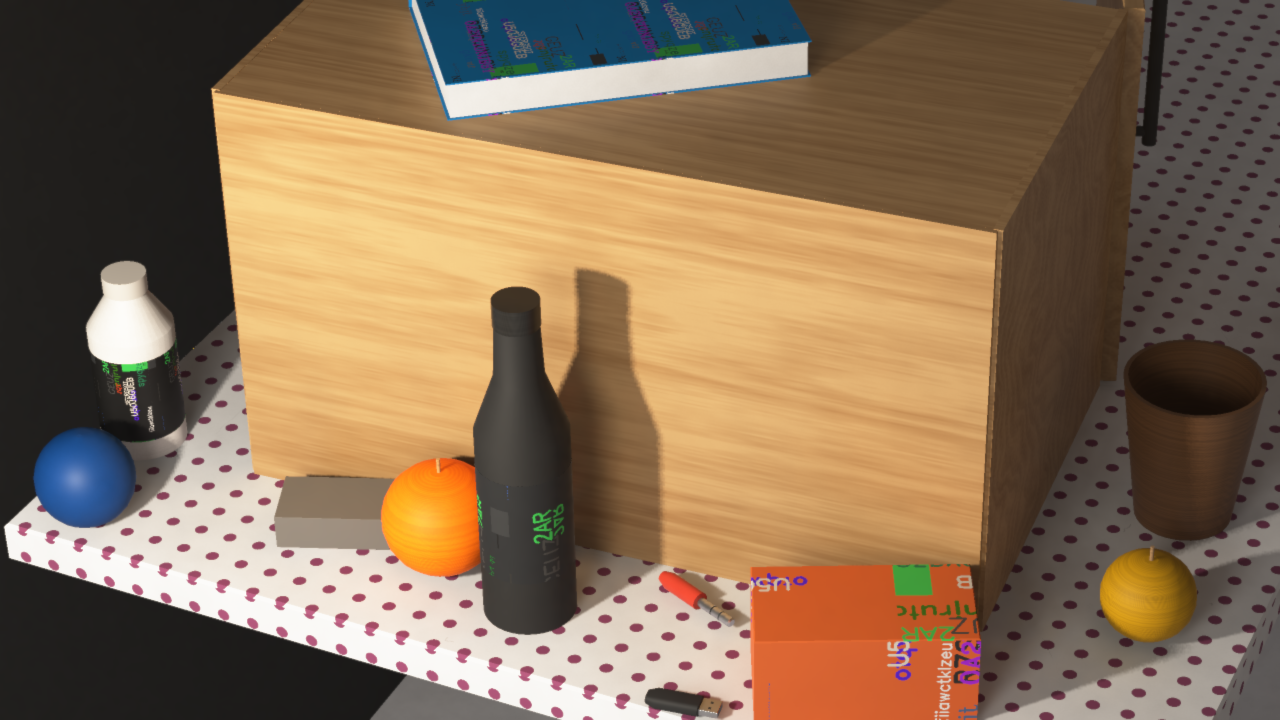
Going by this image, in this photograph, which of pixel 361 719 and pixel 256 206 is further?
pixel 361 719

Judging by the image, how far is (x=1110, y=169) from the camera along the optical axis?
2056mm

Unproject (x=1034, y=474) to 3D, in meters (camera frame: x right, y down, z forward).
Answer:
(0.256, 0.074, 2.008)

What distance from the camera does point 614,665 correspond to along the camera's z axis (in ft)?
6.311

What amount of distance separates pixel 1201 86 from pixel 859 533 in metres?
0.756

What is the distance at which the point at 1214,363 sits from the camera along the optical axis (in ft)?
6.641

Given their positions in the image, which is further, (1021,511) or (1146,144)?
(1146,144)

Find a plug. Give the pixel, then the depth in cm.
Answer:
(683,703), 187.9 cm

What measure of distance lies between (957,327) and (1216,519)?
29.3 cm

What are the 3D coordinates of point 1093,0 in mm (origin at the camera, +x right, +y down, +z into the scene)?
(390, -309, 2664)

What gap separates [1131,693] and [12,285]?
0.955 metres

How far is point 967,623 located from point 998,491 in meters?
0.101

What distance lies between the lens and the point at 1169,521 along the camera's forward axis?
2012 mm

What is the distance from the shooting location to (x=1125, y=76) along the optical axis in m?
2.039

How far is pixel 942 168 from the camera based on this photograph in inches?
72.59

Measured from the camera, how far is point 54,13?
2.344 metres

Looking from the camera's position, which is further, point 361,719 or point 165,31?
point 361,719

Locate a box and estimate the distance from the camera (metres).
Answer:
[864, 642], 1.838 metres

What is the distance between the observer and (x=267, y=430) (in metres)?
2.077
